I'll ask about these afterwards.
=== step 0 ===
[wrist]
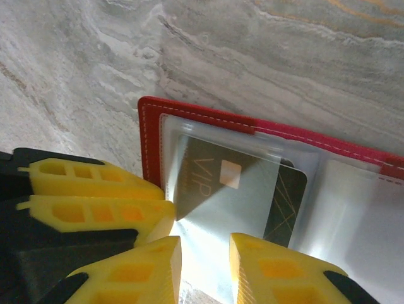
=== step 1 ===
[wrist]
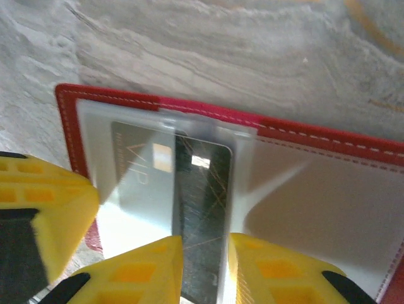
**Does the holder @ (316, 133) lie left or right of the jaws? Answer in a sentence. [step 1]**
The lateral correction needed for the holder @ (316, 133) is to the right.

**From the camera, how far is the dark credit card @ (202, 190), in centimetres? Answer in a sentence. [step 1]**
The distance from the camera to the dark credit card @ (202, 190) is 10.0 cm.

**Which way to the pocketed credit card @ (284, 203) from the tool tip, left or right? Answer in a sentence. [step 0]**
To center on the pocketed credit card @ (284, 203), the arm must translate right.

